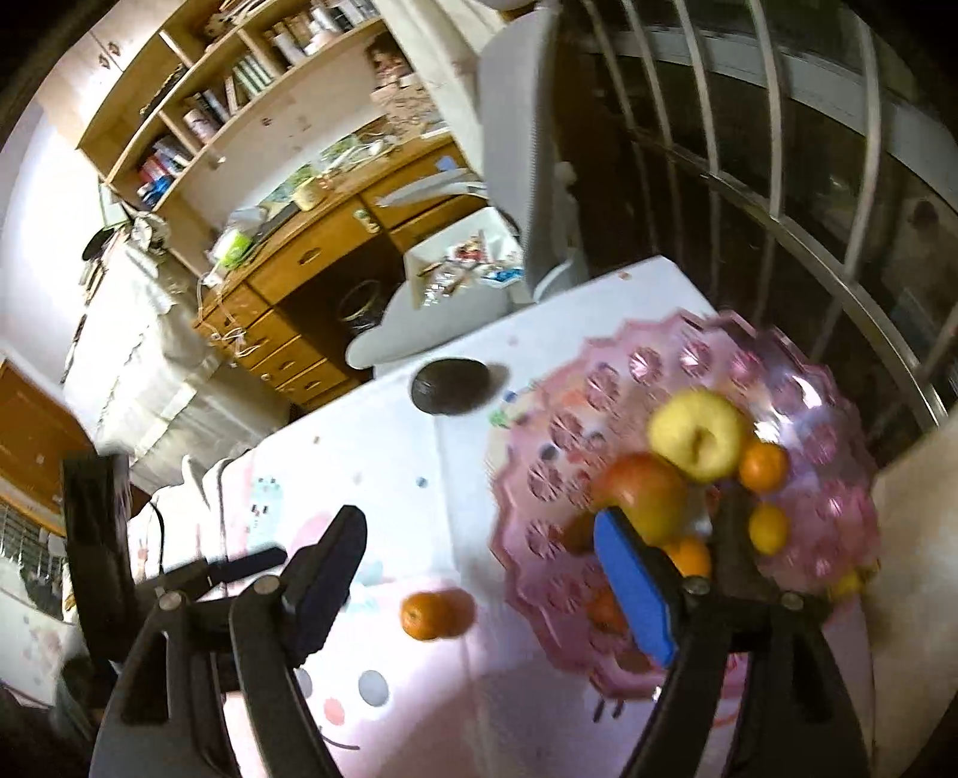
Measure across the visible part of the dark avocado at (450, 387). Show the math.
Actual size ≈ 5.6 cm
Edge pixels: (450, 358), (450, 414)
Size in pixels = 414 - 358 = 56 px
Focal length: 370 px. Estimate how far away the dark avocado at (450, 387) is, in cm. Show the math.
Depth = focal length × actual size / size in pixels = 370 × 5.6 / 56 = 37.0 cm
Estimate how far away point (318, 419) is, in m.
0.483
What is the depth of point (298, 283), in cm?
104.9
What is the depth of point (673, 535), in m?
0.207
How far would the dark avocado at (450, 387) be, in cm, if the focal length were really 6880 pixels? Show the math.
Depth = focal length × actual size / size in pixels = 6880 × 5.6 / 56 = 688.0 cm
